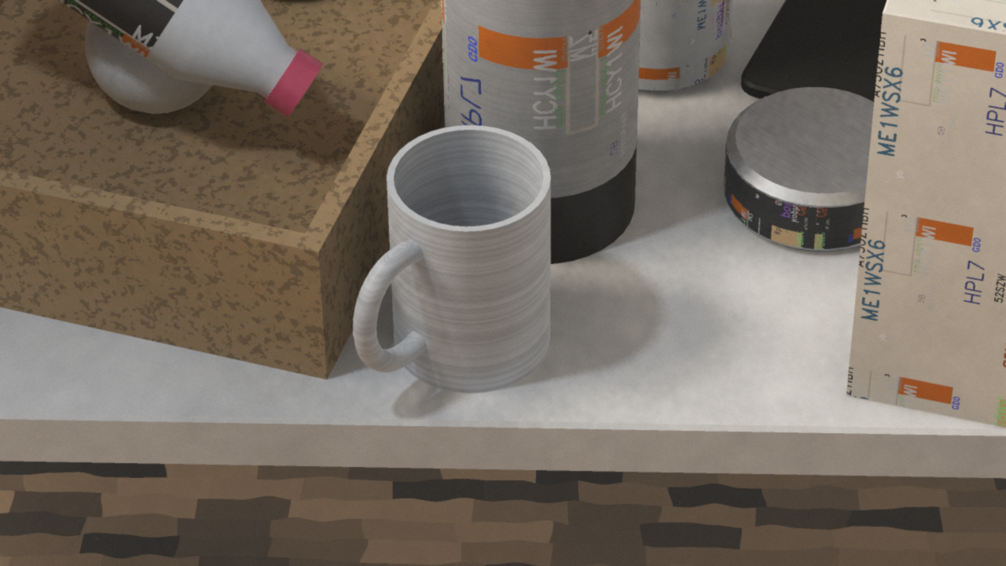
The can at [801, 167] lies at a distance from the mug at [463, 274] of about 19 centimetres.
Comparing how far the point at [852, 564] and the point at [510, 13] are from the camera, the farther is the point at [852, 564].
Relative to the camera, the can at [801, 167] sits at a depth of 137 centimetres.
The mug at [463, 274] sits 127 centimetres from the camera.
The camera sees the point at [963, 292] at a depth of 125 centimetres.
